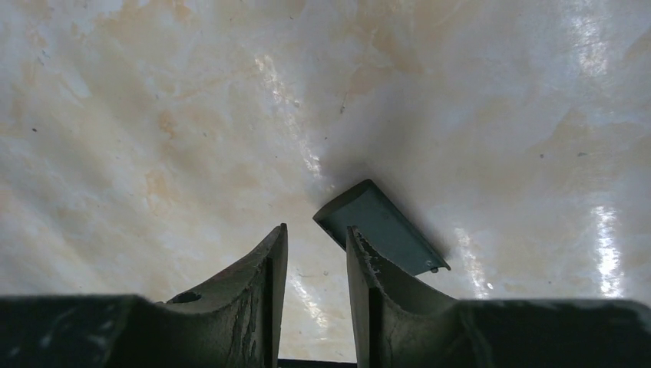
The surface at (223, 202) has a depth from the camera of 19.5cm.
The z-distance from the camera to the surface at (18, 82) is 19.2cm.
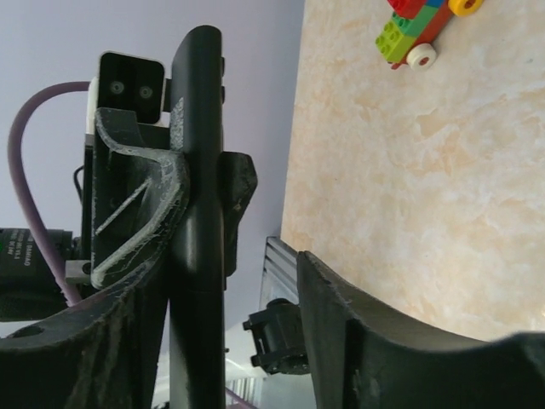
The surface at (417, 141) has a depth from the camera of 43.3cm.
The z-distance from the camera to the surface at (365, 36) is 51.1cm.
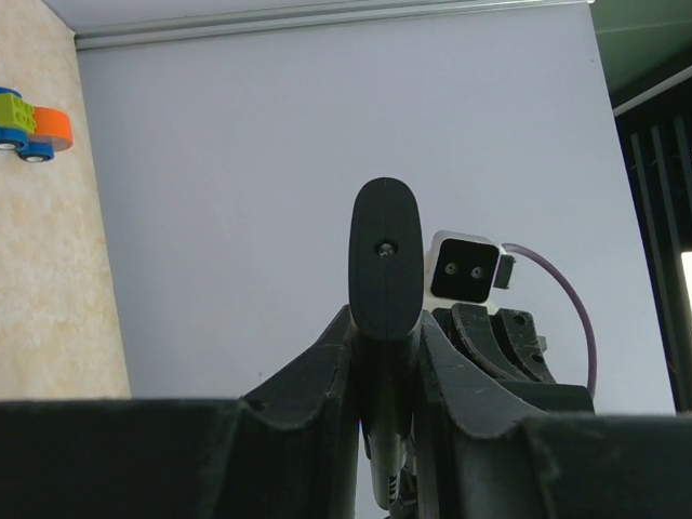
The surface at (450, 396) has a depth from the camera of 8.3cm.
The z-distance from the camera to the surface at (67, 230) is 64.0cm.
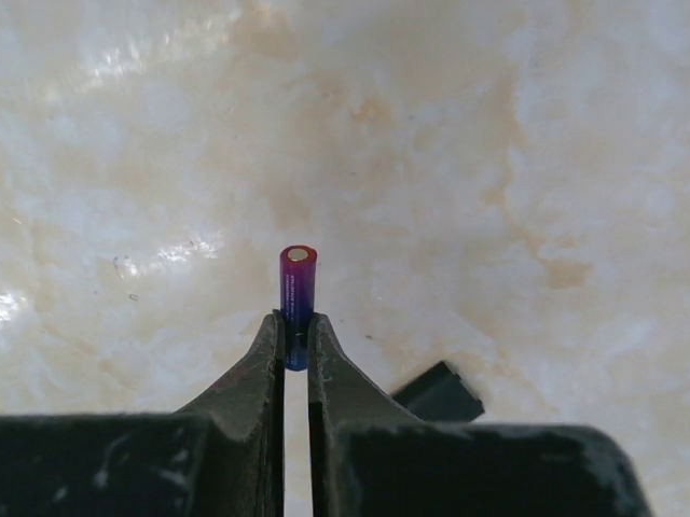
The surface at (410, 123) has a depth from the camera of 17.8cm.
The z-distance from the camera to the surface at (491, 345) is 22.3cm.
